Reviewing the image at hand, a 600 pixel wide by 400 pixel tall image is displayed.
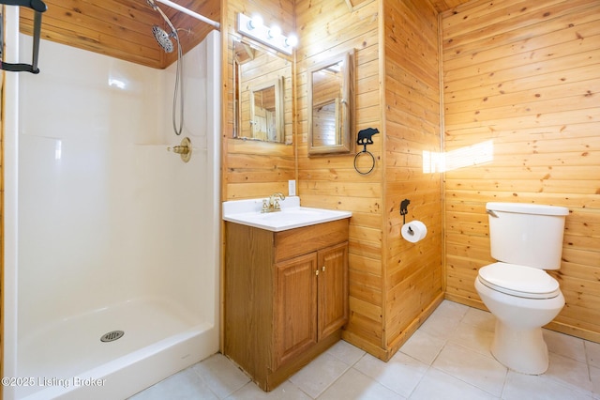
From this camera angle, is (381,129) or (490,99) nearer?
(381,129)

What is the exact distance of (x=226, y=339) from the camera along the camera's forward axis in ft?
5.33

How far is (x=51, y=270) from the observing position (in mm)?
1790

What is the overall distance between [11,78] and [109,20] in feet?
4.69

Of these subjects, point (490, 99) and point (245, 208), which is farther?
point (490, 99)

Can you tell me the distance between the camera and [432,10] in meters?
2.19

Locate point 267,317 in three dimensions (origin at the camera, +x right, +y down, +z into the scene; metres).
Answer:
(-0.16, 0.60, 1.34)

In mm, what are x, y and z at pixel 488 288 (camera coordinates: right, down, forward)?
(1076, 505, 1506)

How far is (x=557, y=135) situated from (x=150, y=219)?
3098 mm

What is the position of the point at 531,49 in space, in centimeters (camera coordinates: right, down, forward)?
(166, -108, 190)

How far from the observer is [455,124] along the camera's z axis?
223 cm

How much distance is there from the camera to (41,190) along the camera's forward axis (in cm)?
175

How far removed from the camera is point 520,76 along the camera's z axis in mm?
1940

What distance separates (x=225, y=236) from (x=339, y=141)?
96cm

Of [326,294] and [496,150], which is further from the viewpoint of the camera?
[496,150]

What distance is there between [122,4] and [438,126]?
2.73 m

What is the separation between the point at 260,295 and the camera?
54.5 inches

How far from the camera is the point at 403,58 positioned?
1753 mm

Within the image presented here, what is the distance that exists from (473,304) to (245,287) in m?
1.91

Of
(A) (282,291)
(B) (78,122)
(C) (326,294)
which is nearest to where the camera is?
(A) (282,291)

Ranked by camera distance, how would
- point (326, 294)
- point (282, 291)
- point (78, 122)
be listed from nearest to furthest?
point (282, 291)
point (326, 294)
point (78, 122)

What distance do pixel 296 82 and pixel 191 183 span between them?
1.08 m

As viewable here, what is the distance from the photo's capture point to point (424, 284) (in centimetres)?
203
